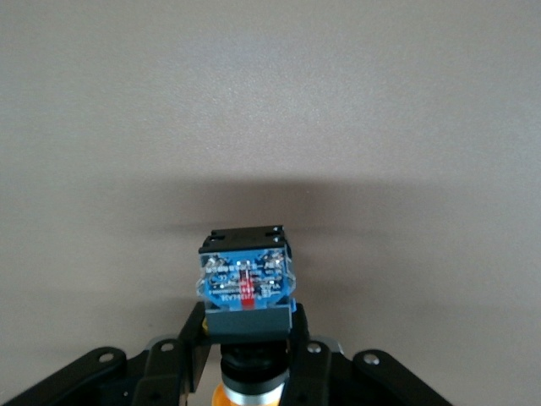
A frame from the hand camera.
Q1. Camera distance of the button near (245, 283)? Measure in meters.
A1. The camera is 0.124 meters from the button near (245, 283).

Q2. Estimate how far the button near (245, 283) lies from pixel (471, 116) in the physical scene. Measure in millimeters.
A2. Straight line: 136 millimeters.

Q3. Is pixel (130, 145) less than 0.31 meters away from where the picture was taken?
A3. Yep.

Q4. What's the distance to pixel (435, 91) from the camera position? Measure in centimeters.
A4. I'd estimate 15.9 centimeters.

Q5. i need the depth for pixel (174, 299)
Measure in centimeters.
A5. Roughly 17.8 centimeters.

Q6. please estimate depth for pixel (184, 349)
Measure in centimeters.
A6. Depth: 11.9 centimeters.

